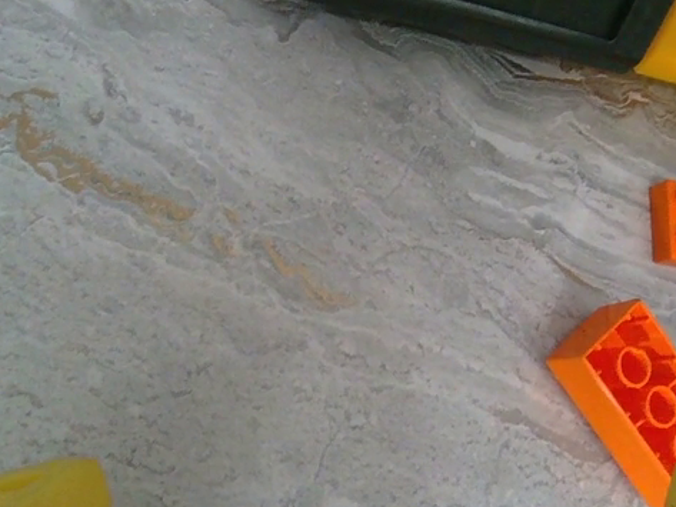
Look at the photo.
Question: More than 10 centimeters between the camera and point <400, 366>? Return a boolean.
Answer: True

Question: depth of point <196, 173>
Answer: 17 centimeters

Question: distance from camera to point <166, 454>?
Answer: 15 centimeters

